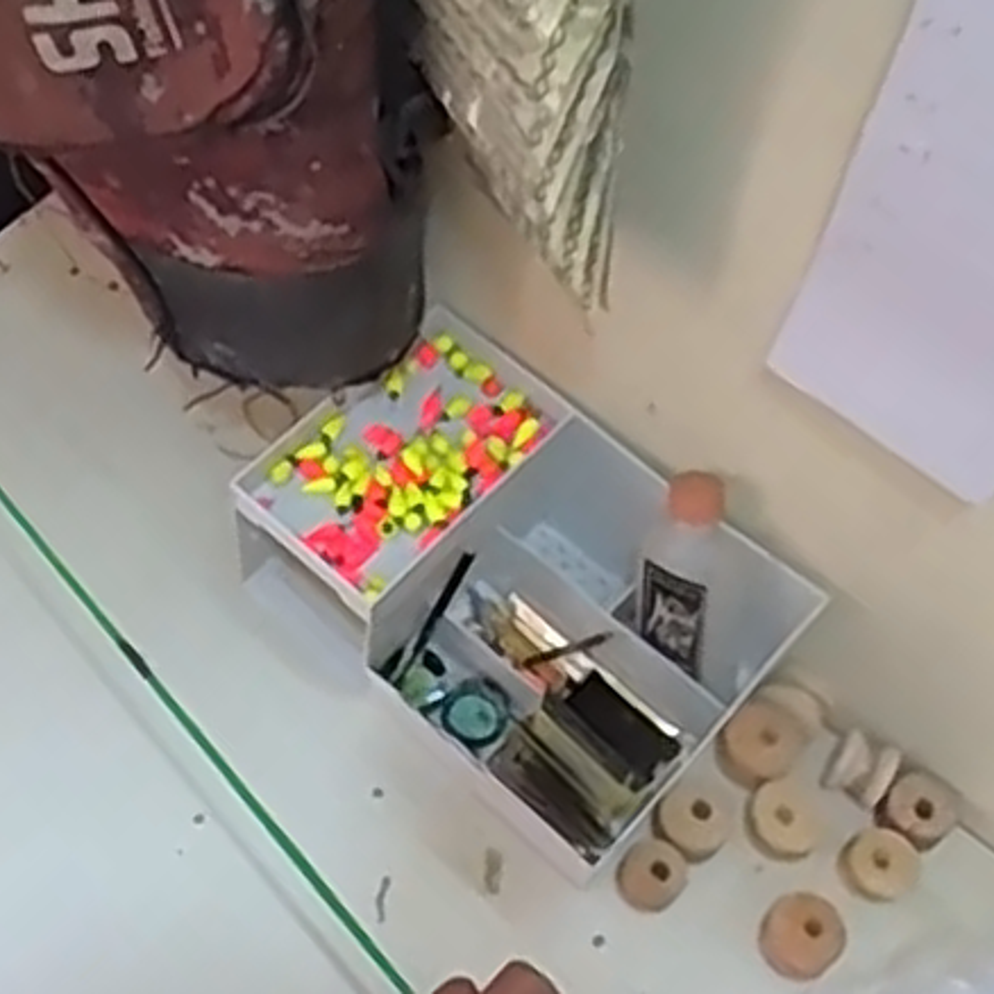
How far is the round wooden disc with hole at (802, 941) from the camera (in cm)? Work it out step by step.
Endpoints: (758, 936), (846, 936)
Physical size: about 4.0 cm
Size in the image = 846 - 758 = 88 px
Focal length: about 1420 px
Depth = focal length * physical size / size in the image = 1420 * 4.0 / 88 = 64.5 cm
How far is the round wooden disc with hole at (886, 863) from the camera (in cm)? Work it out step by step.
Endpoints: (840, 863), (921, 863)
Physical size: about 3.7 cm
Size in the image = 921 - 840 = 81 px
Depth = focal length * physical size / size in the image = 1420 * 3.7 / 81 = 64.9 cm
